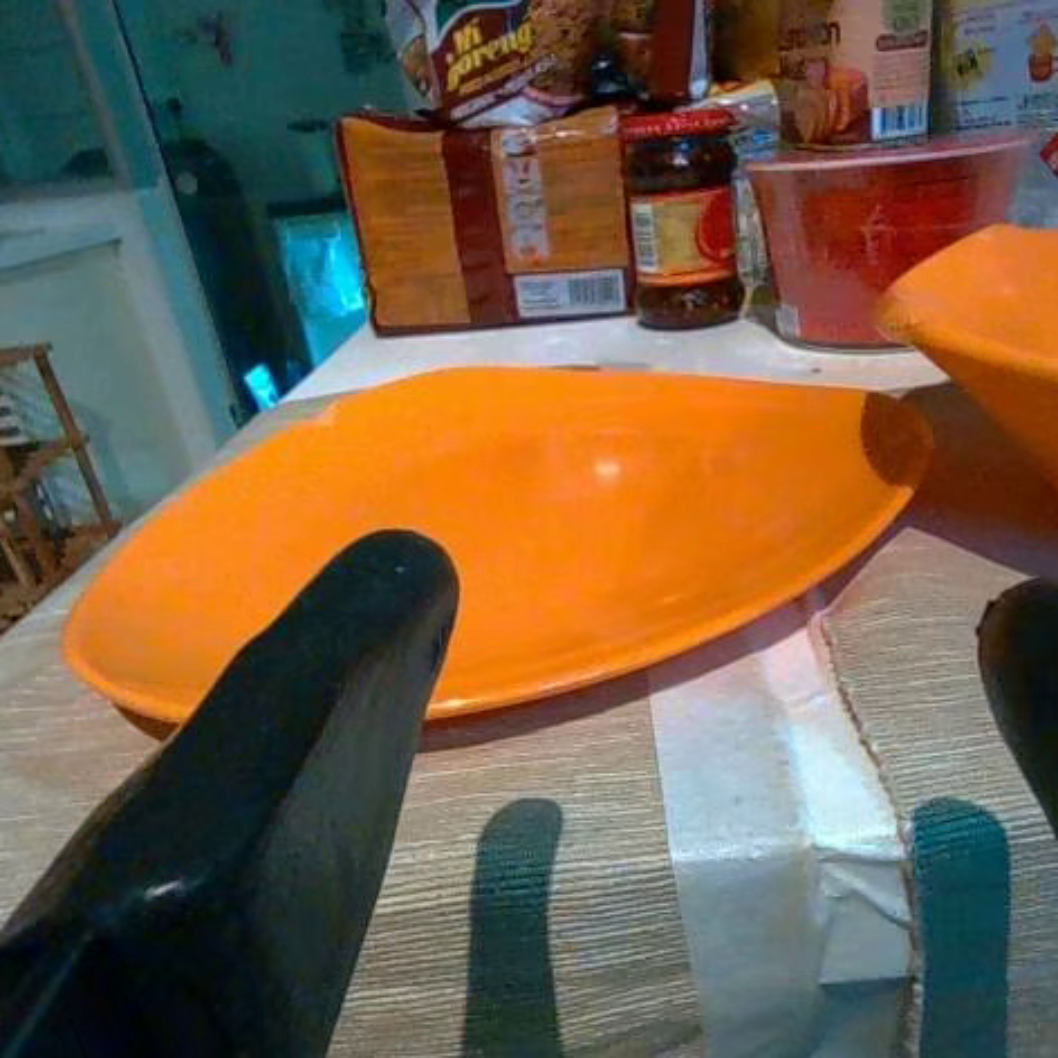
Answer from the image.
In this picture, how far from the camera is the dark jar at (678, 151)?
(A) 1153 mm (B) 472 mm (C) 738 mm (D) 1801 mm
B

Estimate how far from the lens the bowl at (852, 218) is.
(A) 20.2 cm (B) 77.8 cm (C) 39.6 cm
C

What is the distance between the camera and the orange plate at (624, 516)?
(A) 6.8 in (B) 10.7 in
B

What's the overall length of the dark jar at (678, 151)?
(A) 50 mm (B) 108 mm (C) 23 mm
B

